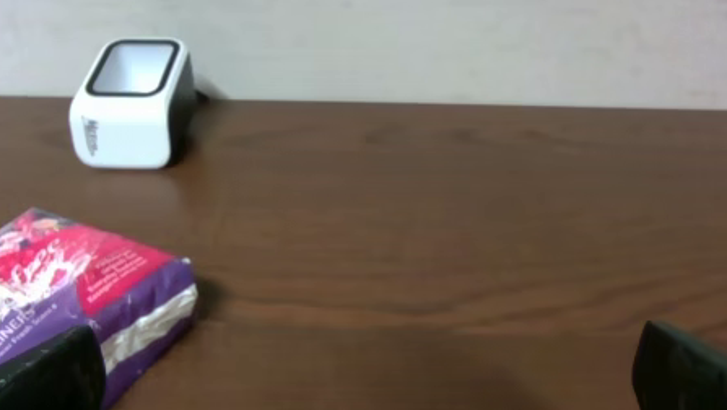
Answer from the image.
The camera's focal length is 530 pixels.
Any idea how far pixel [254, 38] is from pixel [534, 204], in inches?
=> 13.4
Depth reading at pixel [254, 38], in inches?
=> 22.2
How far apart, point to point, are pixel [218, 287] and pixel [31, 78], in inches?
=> 17.0
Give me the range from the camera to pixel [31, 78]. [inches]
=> 23.5
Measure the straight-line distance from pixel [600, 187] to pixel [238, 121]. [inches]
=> 14.1
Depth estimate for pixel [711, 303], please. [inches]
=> 13.2
